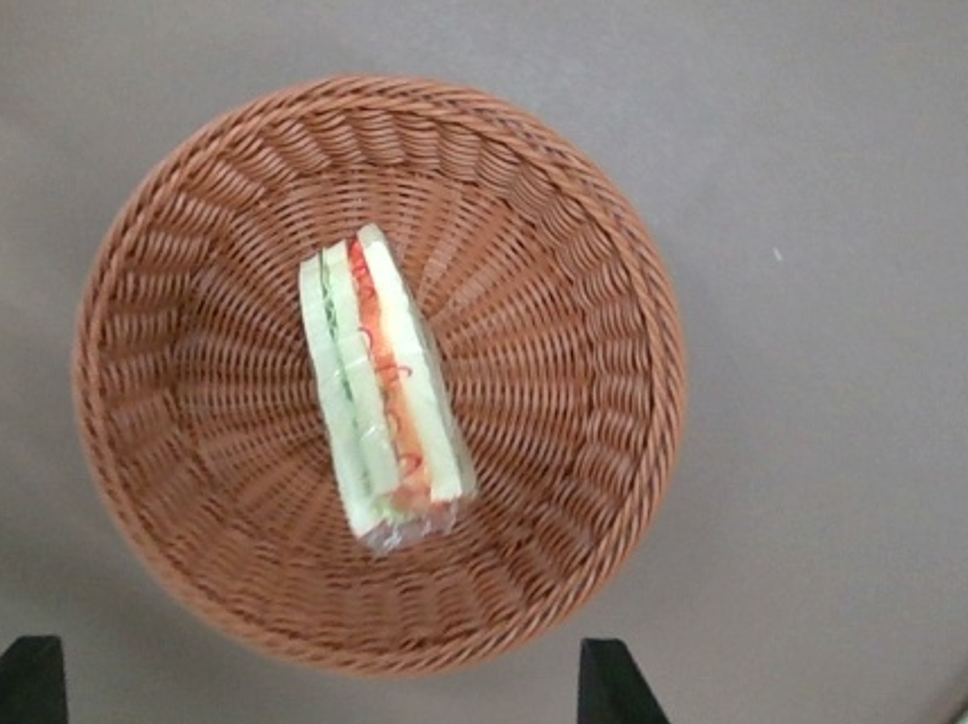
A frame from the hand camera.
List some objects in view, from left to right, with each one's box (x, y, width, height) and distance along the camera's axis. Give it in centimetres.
1. brown wicker basket: [74, 77, 610, 597], 44.1 cm
2. wrapped sandwich: [300, 226, 176, 327], 35.4 cm

